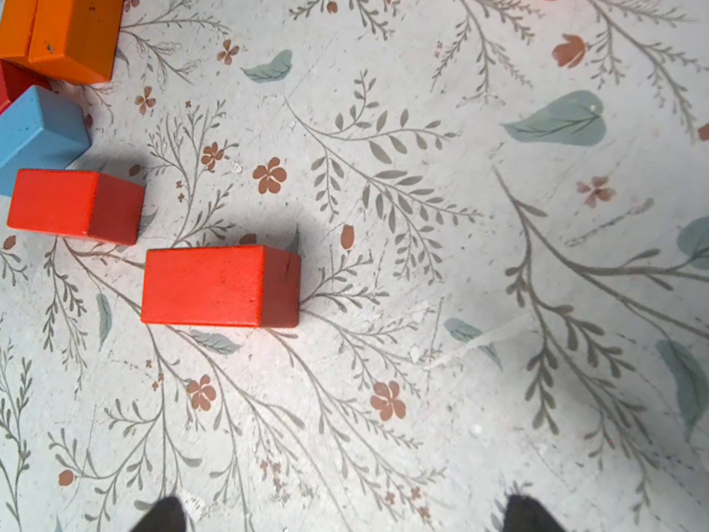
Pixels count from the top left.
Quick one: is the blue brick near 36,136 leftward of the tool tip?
Yes.
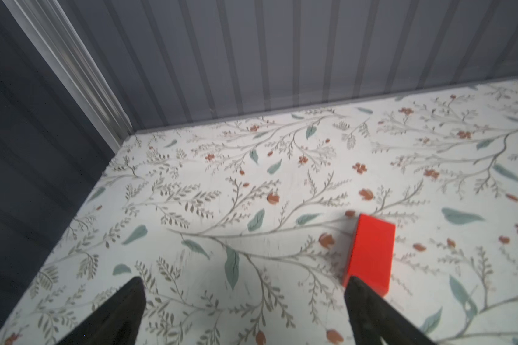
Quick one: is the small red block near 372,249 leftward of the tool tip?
No.
